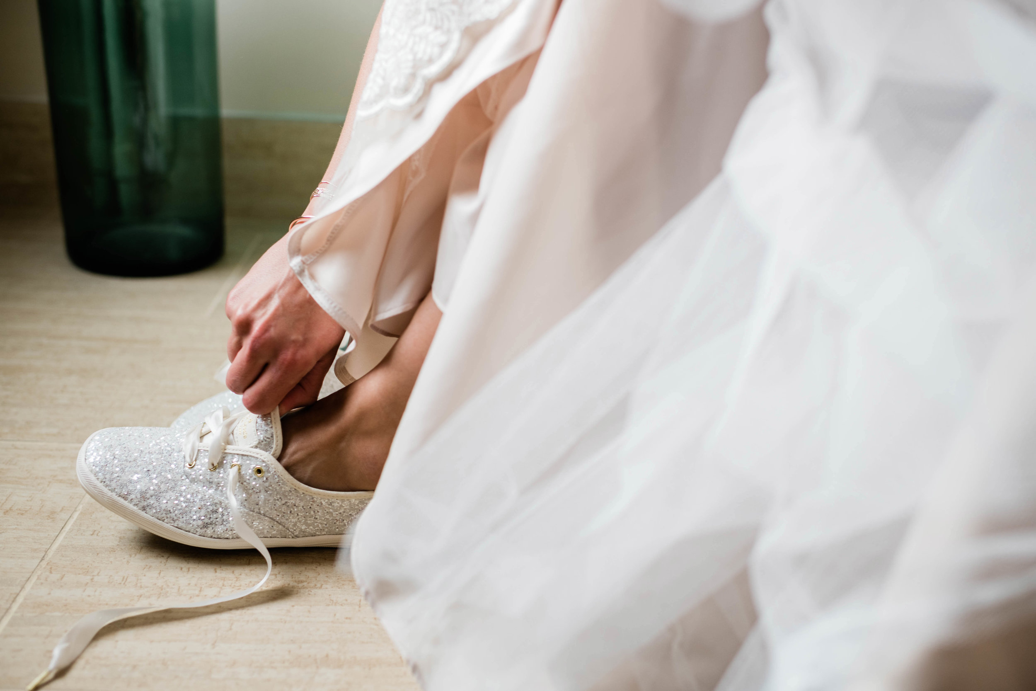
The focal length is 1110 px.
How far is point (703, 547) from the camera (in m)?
0.598
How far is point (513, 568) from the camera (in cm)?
64.1
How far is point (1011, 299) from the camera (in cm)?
53.3
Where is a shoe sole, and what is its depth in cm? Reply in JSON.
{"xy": [185, 536], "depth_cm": 82.5}
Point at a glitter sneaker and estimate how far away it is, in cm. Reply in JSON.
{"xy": [204, 478], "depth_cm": 83.0}
